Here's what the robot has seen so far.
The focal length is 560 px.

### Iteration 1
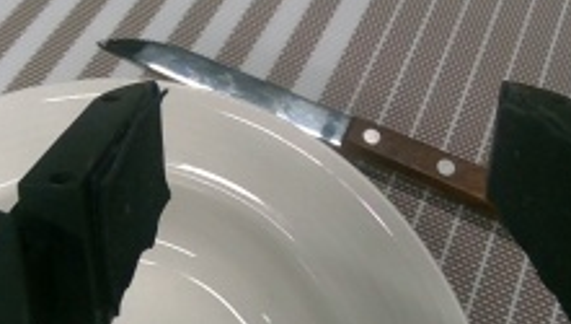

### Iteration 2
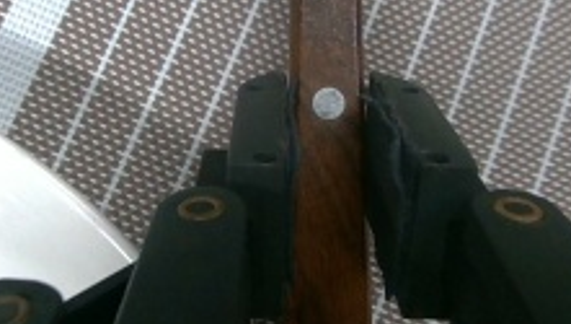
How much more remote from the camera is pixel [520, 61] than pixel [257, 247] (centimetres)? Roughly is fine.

~6 cm

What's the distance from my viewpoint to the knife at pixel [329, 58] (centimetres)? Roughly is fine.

~10 cm

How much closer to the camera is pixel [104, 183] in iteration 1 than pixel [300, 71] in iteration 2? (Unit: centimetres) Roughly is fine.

2 cm

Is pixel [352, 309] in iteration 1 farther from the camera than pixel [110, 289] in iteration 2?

yes

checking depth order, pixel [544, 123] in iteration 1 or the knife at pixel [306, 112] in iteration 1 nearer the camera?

pixel [544, 123] in iteration 1

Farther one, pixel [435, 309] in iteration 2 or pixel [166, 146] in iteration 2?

pixel [166, 146] in iteration 2

